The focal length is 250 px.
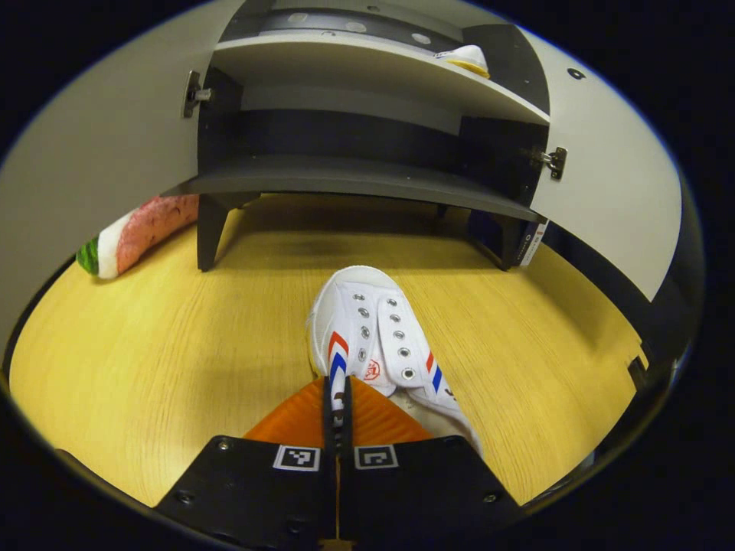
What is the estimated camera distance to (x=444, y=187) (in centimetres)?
25.7

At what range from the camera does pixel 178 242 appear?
0.29 m

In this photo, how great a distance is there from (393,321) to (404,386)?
2.37 inches

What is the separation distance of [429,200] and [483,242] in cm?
25.7

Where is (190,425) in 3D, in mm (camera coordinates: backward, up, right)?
(-108, -125, -123)

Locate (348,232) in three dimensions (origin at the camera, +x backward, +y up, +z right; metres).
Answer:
(-0.381, 0.078, -0.029)

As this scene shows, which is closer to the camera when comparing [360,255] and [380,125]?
[360,255]

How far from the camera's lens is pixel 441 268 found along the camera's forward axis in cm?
34.0

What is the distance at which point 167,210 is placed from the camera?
0.26 meters

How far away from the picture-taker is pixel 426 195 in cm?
23.3

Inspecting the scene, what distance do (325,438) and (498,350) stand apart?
0.715 feet

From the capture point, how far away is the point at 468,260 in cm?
37.5

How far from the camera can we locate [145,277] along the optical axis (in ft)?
0.70

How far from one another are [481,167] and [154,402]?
60.4cm

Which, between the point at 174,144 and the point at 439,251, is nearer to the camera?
the point at 174,144

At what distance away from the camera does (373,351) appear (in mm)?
162

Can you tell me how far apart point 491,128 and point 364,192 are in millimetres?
363

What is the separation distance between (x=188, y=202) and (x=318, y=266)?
0.26 m

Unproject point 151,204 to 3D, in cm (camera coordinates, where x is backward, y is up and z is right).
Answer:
(-22.8, 11.7, -29.5)

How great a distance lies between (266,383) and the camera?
15.9cm

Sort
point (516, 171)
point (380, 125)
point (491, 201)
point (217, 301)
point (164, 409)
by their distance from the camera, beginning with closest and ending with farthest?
point (164, 409) < point (217, 301) < point (491, 201) < point (516, 171) < point (380, 125)

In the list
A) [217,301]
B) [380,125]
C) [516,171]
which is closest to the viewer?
[217,301]
